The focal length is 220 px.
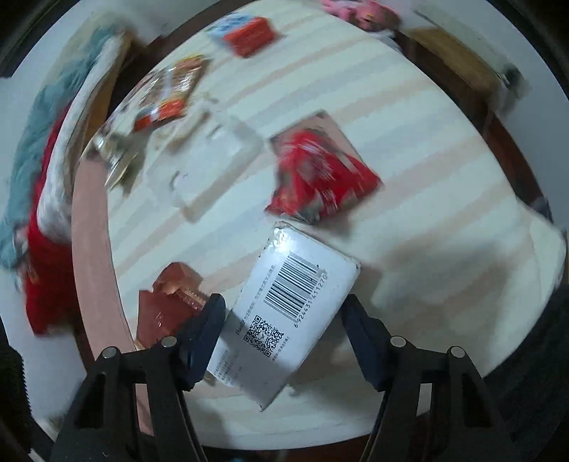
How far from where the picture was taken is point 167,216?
174 mm

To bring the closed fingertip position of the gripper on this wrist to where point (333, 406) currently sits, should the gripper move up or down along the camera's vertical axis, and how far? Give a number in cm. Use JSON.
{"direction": "down", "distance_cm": 7.1}

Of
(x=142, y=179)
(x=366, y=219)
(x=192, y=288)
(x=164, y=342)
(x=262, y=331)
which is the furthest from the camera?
(x=142, y=179)

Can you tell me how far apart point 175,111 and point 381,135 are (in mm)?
201

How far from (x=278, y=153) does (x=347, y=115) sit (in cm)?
5.6

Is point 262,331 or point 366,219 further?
point 366,219

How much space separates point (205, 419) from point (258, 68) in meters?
0.330

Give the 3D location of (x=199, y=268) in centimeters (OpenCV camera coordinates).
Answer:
(-6.2, 2.0, 15.6)

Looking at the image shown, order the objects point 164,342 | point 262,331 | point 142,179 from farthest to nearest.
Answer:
point 142,179
point 262,331
point 164,342

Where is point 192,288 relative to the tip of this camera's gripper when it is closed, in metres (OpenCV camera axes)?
(-0.069, -0.001, 0.025)

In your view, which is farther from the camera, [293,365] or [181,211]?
[181,211]

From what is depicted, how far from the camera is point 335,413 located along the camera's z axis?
4.35 inches

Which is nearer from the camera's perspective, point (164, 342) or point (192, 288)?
point (164, 342)

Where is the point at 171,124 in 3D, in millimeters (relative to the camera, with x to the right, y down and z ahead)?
(-118, -125, 189)

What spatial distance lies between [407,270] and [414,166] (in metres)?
0.064

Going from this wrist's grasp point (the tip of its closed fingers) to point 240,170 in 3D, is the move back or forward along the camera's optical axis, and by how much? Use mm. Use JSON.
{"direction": "forward", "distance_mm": 24}

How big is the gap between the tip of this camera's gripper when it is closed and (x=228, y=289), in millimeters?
42

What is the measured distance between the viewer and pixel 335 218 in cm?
12.8

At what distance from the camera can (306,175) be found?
111mm

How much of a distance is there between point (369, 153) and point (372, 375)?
0.122 metres

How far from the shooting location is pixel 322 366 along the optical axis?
4.67 inches

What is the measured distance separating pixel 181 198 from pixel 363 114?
15.6 cm

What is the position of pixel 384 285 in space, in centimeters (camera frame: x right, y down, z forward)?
(5.8, 2.5, 11.5)

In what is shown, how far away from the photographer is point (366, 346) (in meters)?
0.075

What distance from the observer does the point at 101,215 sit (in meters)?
0.225

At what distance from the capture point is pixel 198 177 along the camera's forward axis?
0.544ft

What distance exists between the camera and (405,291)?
0.359ft
